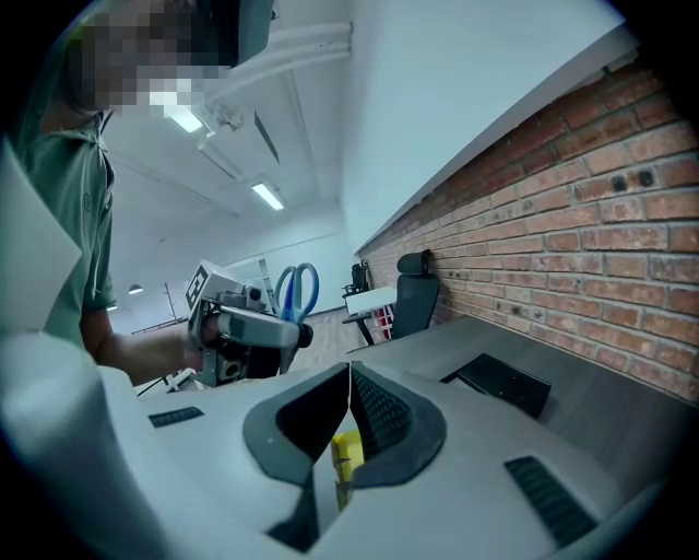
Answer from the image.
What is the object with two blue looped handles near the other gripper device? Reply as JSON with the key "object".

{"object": "scissors"}

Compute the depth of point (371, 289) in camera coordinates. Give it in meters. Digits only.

3.13

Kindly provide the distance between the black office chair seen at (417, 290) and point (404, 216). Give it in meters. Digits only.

0.57

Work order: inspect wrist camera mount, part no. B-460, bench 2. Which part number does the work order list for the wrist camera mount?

B-460

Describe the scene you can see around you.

The view is of an indoor room with white walls, ceiling lights and a brick wall on the right, beside a dark tabletop with a flat black object on it. A person in a green shirt stands on the left, with a gripper device at their hand and a pair of scissors with blue handles at its tip. Office chairs and a white table are further back.

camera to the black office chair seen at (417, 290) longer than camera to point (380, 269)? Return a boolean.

false

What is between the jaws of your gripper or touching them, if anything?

Something yellow shows between the jaws; it's unclear whether they hold it.

